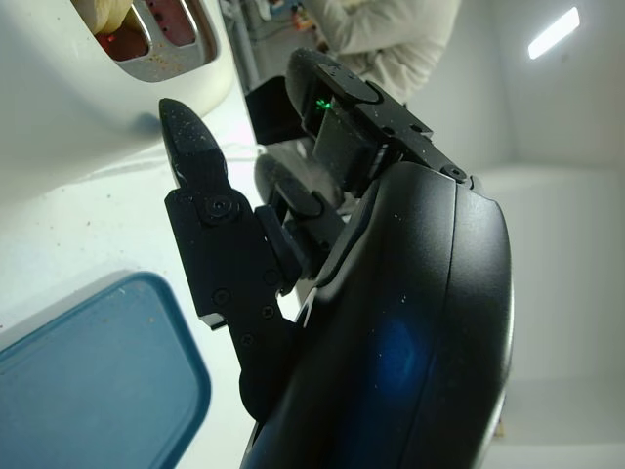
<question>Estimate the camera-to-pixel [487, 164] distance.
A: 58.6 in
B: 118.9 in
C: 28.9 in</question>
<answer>B</answer>
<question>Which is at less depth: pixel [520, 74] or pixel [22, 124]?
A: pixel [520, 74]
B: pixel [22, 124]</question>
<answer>B</answer>
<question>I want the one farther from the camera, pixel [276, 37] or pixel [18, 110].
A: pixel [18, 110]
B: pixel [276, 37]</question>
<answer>B</answer>
